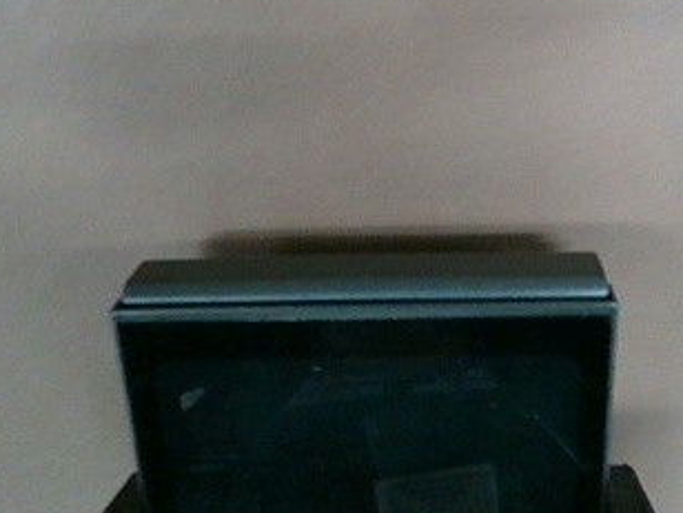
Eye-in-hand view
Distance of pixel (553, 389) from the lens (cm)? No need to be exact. 12
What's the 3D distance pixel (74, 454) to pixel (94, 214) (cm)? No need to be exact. 5
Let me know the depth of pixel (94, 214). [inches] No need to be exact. 6
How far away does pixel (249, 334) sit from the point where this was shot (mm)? 126
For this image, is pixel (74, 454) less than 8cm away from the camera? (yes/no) No
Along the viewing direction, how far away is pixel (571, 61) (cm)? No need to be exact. 13
